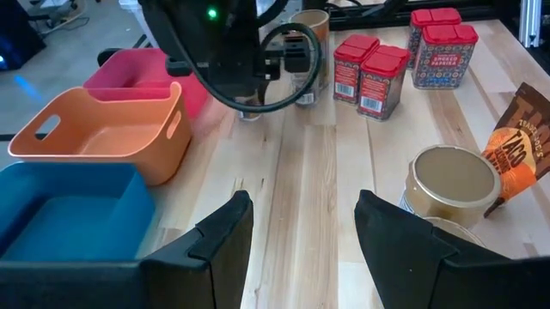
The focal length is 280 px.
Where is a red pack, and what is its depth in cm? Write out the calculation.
Position in the image: (357, 46)
Edges: (338, 99), (361, 35)
Size in the image = √((361 − 338)² + (99 − 35)²) = 68 px
True size ≈ 9.9 cm
Depth = focal length × true size ÷ size in the image = 280 × 9.9 ÷ 68 = 40.8 cm
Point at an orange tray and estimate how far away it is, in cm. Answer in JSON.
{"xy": [134, 131], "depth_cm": 45.7}
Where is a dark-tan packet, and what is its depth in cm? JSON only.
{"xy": [516, 151], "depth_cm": 24.9}
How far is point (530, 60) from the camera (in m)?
0.454
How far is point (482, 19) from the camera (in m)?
0.563
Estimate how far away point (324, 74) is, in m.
0.457
